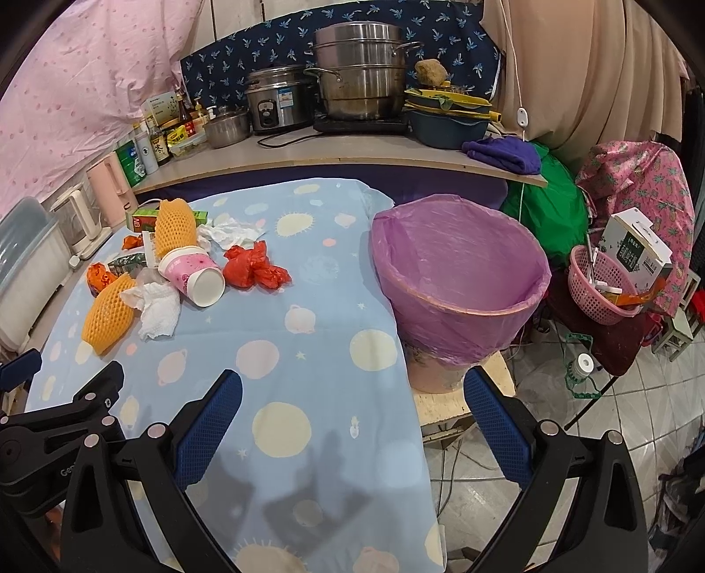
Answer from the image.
dist the cup at [194, 276] to the bin at [458, 269] in centimeters? No need to be exact. Reply in plain English.
=> The distance is about 41 centimeters.
Depth difference? the bin at [458, 269] vs. the surface at [191, 435]. In centimeters, please. No need to be exact. Reply in plain English.
=> Roughly 38 centimeters farther from the camera.
How far do you reckon the surface at [406, 240] is from the surface at [412, 375] in centimeters? No need to be exact. Reply in plain English.
=> Around 23 centimeters, point to point.
